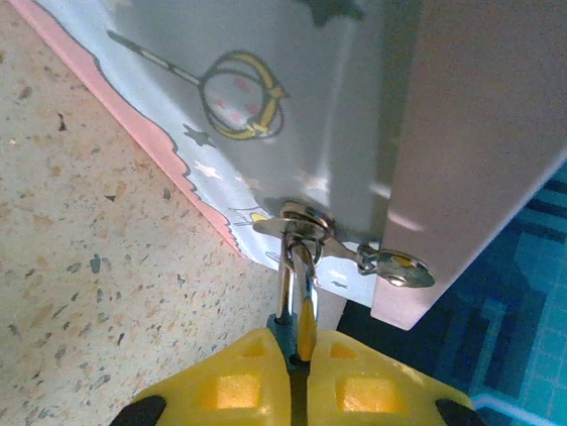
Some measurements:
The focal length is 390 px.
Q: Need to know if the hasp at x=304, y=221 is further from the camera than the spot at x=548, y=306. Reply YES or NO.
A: NO
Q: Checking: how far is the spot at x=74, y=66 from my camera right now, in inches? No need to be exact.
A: 3in
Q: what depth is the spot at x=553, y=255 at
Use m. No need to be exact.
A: 0.64m
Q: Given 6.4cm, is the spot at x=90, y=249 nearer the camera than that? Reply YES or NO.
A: NO
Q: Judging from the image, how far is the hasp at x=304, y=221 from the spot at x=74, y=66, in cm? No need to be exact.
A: 5cm
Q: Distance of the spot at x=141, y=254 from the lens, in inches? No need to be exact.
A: 4in
